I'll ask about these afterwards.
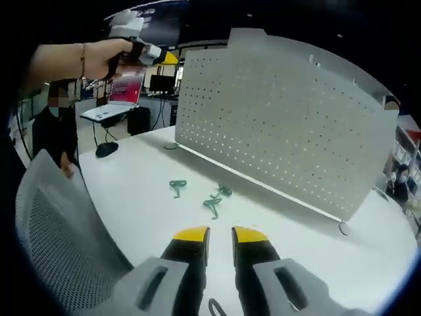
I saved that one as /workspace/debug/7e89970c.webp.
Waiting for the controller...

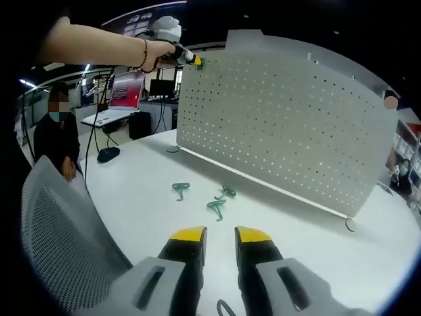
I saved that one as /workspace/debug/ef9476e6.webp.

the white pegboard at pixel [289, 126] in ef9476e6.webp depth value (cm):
31.0
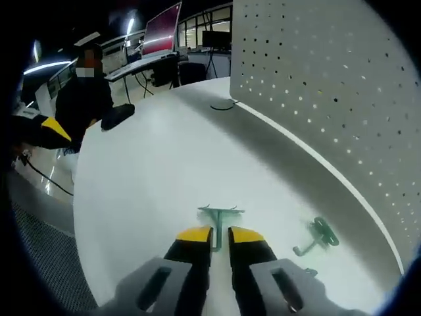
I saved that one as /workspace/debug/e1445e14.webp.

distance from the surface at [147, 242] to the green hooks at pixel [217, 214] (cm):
8.1
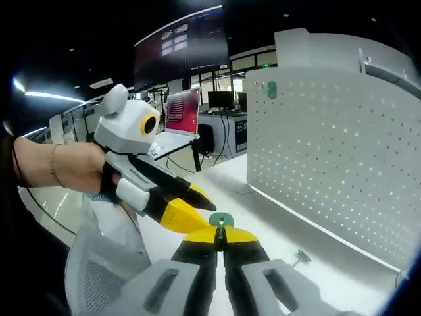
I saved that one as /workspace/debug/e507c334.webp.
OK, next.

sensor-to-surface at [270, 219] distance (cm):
33.6
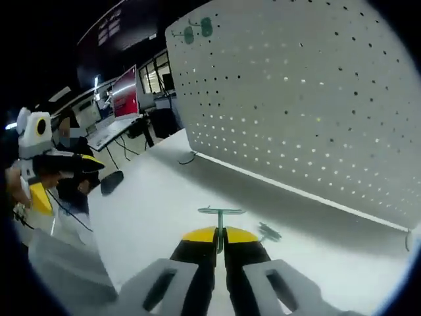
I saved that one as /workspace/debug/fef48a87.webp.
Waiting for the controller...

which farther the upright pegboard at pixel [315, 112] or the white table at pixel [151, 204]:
white table
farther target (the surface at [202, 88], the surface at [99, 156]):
surface at [99, 156]
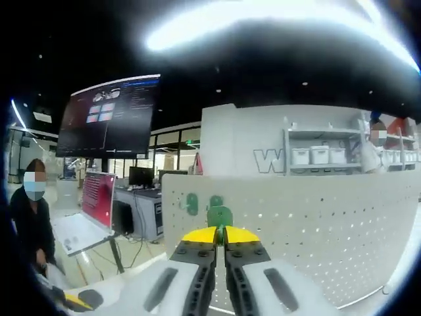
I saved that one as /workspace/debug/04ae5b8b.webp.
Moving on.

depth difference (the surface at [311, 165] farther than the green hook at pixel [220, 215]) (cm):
157.2
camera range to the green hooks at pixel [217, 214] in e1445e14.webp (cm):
13.6
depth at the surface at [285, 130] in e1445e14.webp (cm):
23.5
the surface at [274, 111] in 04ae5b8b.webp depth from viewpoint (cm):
260.7
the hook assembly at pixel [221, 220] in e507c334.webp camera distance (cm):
13.0
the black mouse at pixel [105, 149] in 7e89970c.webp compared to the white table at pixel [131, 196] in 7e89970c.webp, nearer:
white table
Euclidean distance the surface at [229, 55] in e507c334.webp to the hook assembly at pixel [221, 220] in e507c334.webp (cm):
55.9
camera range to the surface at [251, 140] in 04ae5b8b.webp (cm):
274.1
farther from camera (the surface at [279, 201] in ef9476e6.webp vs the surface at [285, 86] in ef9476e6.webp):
surface at [279, 201] in ef9476e6.webp
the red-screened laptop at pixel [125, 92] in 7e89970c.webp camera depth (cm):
59.8
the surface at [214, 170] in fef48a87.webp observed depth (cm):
34.2
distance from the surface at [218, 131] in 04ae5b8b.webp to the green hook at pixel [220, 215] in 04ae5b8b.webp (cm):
280.0
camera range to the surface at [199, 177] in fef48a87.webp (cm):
32.9
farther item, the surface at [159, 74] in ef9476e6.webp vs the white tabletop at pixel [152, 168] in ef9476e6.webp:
surface at [159, 74] in ef9476e6.webp
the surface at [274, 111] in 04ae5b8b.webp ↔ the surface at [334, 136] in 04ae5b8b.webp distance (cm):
135.2
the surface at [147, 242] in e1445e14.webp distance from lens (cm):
11.1
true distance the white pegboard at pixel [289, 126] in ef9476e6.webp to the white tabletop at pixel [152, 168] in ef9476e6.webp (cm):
40.6
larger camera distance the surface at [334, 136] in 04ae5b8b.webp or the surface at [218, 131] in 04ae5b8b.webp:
surface at [218, 131] in 04ae5b8b.webp
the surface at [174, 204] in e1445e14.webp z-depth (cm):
14.2
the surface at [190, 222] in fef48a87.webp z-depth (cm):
23.2
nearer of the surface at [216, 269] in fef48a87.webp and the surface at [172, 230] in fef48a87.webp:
surface at [216, 269] in fef48a87.webp
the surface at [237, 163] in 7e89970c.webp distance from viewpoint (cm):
43.0
